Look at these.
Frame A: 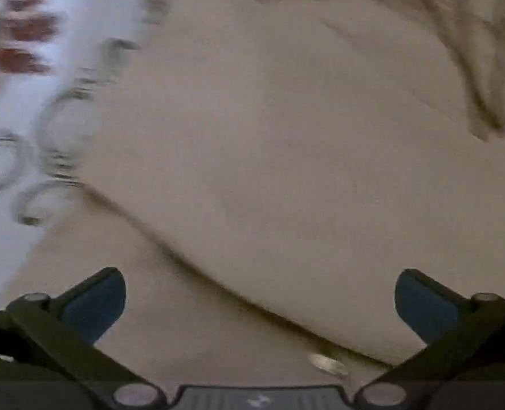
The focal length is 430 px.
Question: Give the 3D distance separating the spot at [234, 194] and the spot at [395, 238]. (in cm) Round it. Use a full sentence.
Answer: The 3D distance between the spot at [234, 194] and the spot at [395, 238] comes to 9 centimetres.

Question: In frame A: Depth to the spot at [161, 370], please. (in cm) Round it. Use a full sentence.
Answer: The z-distance from the camera to the spot at [161, 370] is 16 centimetres.

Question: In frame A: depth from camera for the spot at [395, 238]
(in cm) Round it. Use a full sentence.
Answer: Seen from the camera, the spot at [395, 238] lies at a depth of 23 centimetres.

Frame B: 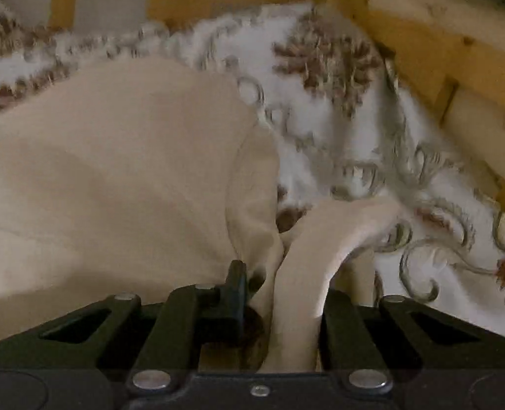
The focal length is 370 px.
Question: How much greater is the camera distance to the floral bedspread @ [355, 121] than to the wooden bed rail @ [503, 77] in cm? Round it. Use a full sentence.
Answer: Along the depth axis, the floral bedspread @ [355, 121] lies beyond the wooden bed rail @ [503, 77] by 11 centimetres.

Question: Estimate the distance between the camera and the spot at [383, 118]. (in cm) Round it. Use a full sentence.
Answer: The depth of the spot at [383, 118] is 41 centimetres.

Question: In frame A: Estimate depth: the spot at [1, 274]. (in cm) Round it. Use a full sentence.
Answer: The spot at [1, 274] has a depth from the camera of 18 centimetres.

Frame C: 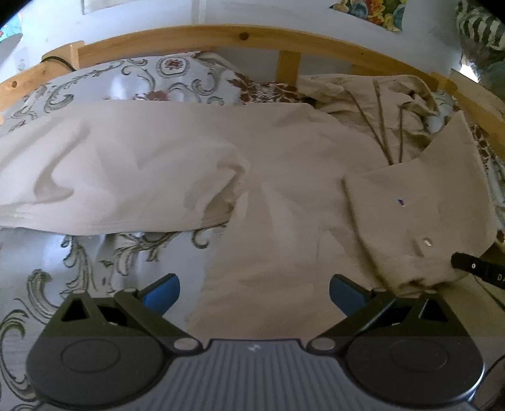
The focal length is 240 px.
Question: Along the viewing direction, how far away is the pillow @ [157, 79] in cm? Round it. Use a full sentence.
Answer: The pillow @ [157, 79] lies at roughly 31 centimetres from the camera.

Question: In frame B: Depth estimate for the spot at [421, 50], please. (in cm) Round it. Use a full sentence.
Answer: The z-distance from the camera to the spot at [421, 50] is 42 centimetres.

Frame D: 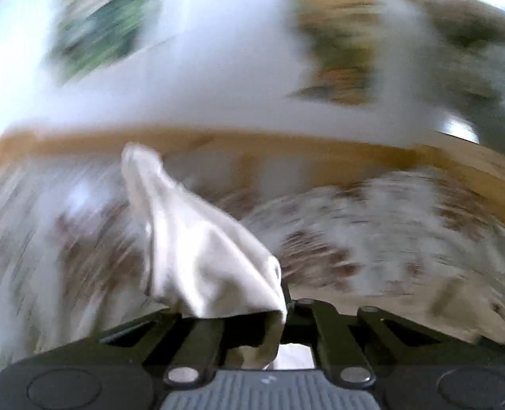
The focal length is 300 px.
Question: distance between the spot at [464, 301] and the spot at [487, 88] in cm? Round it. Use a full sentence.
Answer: Taking depth into account, the spot at [464, 301] and the spot at [487, 88] are 45 centimetres apart.

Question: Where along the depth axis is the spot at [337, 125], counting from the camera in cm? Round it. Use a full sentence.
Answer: In this image, the depth of the spot at [337, 125] is roughly 71 centimetres.

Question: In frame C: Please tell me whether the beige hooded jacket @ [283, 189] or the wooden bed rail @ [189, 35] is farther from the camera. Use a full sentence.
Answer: As for the beige hooded jacket @ [283, 189] and the wooden bed rail @ [189, 35], the farther away is the wooden bed rail.

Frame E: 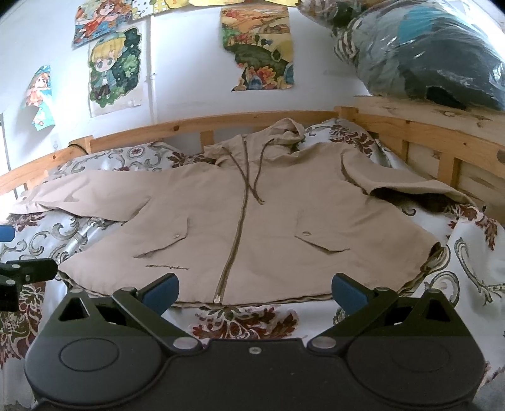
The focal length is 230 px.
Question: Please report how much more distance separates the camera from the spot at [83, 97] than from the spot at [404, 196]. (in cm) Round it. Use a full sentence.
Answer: How much farther the spot at [83, 97] is than the spot at [404, 196] from the camera: 35 centimetres.

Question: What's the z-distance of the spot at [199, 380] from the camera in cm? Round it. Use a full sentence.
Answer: The camera is separated from the spot at [199, 380] by 4 centimetres.

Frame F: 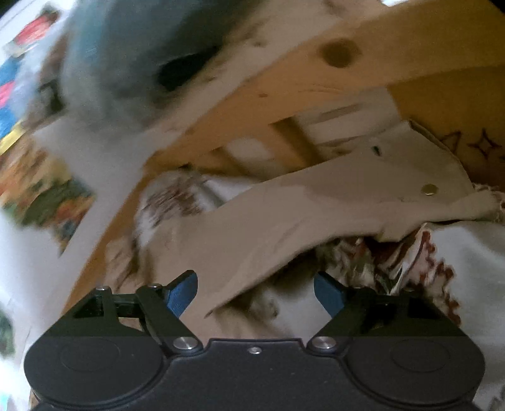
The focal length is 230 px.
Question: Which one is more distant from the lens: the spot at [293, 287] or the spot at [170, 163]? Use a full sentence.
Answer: Between the spot at [293, 287] and the spot at [170, 163], the more distant from the lens is the spot at [170, 163].

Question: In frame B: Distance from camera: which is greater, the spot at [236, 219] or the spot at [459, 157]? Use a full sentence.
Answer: Checking the spot at [236, 219] against the spot at [459, 157], the farther from the camera turns out to be the spot at [459, 157].

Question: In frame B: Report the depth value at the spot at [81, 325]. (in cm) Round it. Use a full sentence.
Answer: The spot at [81, 325] has a depth from the camera of 8 centimetres.

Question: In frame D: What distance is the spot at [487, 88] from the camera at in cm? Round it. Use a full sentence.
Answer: From the lens, the spot at [487, 88] is about 44 centimetres away.

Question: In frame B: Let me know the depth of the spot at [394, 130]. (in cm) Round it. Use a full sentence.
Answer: The estimated depth of the spot at [394, 130] from the camera is 39 centimetres.

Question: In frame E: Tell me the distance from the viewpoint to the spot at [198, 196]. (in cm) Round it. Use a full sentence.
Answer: Along the camera's viewing axis, the spot at [198, 196] is 58 centimetres out.

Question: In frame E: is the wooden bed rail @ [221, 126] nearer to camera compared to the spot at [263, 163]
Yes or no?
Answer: No.

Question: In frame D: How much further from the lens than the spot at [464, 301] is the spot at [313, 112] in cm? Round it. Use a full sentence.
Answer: Along the depth axis, the spot at [313, 112] lies beyond the spot at [464, 301] by 33 centimetres.

